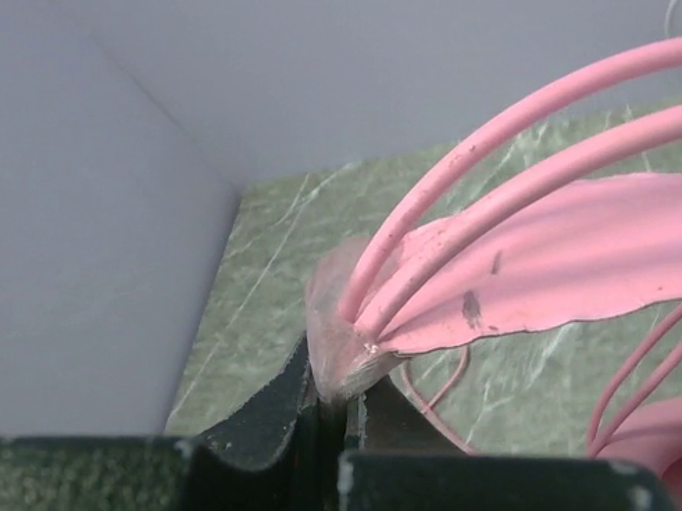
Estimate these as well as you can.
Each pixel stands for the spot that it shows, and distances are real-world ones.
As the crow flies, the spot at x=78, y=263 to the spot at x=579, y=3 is 58.1cm.
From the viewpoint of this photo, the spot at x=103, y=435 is 60.2cm away.
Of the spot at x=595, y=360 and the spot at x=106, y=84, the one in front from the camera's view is the spot at x=595, y=360.
